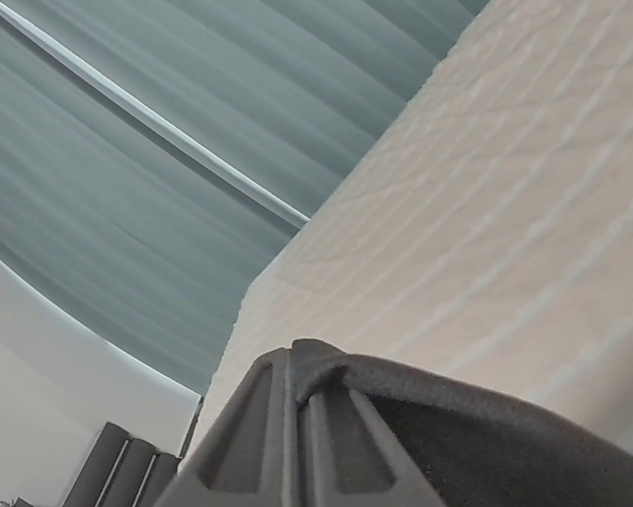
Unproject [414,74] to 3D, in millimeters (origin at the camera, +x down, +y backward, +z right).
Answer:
(-637, -1206, 373)

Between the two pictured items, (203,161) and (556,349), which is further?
(203,161)

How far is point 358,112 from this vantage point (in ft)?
4.276

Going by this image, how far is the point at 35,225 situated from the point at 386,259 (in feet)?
6.707

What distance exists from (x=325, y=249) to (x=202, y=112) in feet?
2.730

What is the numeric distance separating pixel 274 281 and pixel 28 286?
1934 millimetres

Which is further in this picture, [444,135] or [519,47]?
[444,135]

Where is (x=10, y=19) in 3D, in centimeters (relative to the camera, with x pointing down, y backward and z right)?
(-98.9, -108.5, -141.2)

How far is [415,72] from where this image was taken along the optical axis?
1.203 metres

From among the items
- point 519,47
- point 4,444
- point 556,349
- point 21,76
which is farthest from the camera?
point 4,444

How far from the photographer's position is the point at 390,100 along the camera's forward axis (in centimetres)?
126.8

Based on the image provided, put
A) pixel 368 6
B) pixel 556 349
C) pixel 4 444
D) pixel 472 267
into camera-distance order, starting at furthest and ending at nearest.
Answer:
1. pixel 4 444
2. pixel 368 6
3. pixel 472 267
4. pixel 556 349

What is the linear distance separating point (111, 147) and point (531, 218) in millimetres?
1635

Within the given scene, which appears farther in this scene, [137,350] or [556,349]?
[137,350]

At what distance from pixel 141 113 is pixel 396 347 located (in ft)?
4.518

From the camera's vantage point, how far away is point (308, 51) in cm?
117.7

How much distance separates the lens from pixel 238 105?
1.308 m

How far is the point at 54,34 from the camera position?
44.89 inches

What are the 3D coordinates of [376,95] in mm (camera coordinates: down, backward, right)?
(-577, -1259, 233)

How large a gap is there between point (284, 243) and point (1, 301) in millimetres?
1843

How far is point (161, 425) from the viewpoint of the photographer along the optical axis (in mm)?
2169

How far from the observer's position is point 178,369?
2.321 metres

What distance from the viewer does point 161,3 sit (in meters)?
1.079
